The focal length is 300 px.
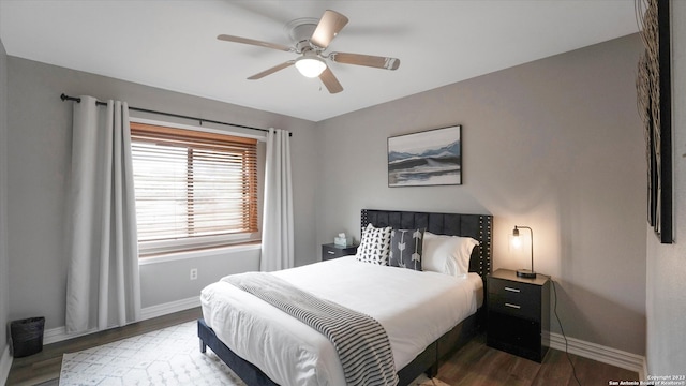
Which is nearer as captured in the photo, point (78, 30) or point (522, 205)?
point (78, 30)

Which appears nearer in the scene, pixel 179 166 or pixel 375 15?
pixel 375 15

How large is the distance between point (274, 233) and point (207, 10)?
2869 mm

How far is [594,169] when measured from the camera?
245 centimetres

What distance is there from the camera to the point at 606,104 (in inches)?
94.3

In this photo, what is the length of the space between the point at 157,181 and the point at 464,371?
146 inches

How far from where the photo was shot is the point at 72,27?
2164mm

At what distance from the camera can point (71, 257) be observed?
2812 millimetres

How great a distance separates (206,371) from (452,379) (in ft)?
6.03

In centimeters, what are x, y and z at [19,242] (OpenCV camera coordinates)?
(-281, 43, 264)

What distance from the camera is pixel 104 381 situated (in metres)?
2.20

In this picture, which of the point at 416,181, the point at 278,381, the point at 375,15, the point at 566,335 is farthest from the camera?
the point at 416,181

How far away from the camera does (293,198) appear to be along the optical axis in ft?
15.1

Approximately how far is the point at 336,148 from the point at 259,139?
112 centimetres

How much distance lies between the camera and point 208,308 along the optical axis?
95.1 inches

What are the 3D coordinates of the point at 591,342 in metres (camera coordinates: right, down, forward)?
(2.02, 1.22, 2.46)

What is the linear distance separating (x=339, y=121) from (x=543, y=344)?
3564 millimetres

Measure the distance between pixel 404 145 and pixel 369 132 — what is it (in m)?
0.65

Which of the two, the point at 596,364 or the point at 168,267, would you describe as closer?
the point at 596,364

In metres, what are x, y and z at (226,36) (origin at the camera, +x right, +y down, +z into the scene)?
(-0.70, -0.93, 1.81)

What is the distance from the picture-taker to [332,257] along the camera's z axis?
4199 mm

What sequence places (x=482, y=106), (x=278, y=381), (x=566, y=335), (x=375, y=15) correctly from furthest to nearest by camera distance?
(x=482, y=106) → (x=566, y=335) → (x=375, y=15) → (x=278, y=381)

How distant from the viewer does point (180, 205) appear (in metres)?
3.80
